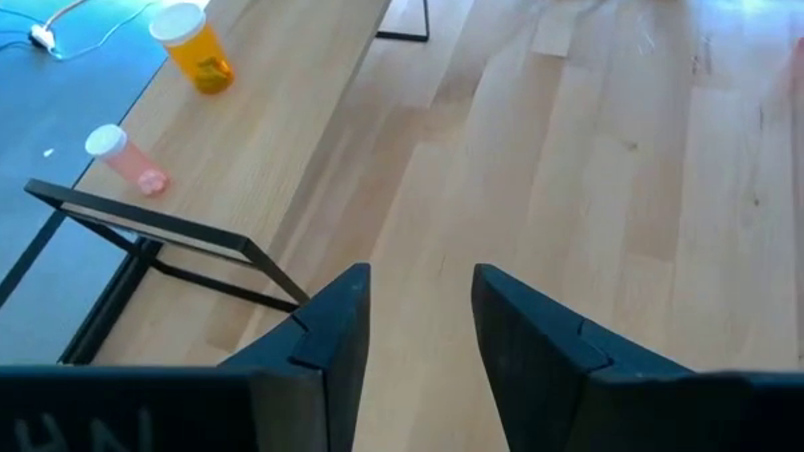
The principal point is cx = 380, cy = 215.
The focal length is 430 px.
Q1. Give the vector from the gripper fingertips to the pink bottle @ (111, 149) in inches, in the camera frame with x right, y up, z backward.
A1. (-7.8, 2.6, -7.5)

